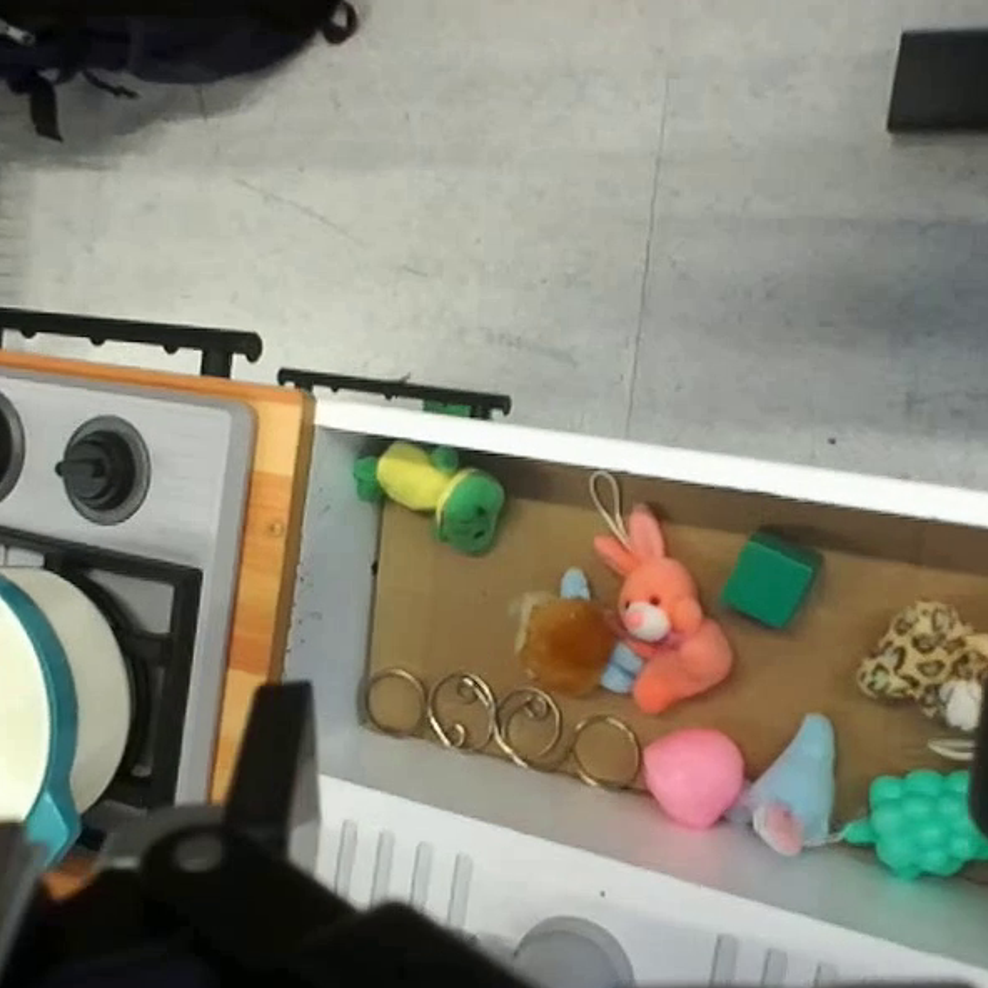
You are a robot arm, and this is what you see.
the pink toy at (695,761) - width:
4.3 centimetres
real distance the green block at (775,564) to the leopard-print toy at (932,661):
7.4 centimetres
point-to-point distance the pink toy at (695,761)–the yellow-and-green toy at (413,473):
18.6 centimetres
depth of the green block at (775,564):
51.5 centimetres
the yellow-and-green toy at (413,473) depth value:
57.8 centimetres
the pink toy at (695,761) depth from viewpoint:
53.9 centimetres
